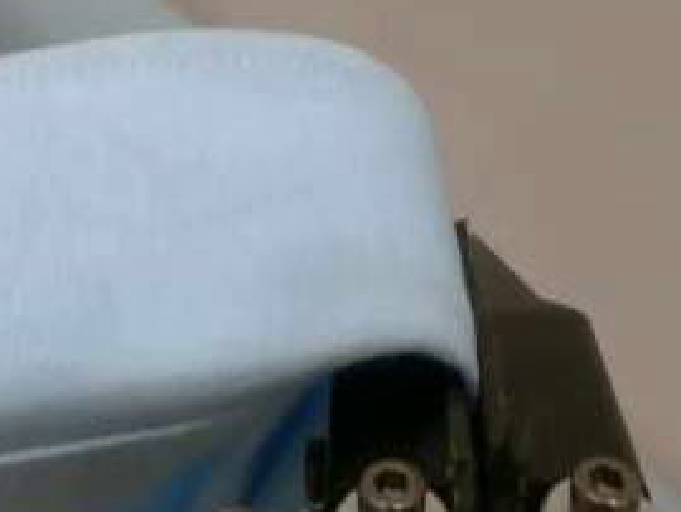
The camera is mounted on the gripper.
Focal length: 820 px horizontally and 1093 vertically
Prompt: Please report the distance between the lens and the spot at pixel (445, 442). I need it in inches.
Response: around 4.0 inches

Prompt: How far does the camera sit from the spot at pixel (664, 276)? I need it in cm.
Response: around 52.9 centimetres

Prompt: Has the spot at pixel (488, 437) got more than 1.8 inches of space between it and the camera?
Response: yes

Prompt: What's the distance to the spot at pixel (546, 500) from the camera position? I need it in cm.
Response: around 9.0 centimetres

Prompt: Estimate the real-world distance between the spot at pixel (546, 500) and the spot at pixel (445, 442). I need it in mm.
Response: around 15 millimetres

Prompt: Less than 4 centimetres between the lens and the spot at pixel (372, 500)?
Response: no

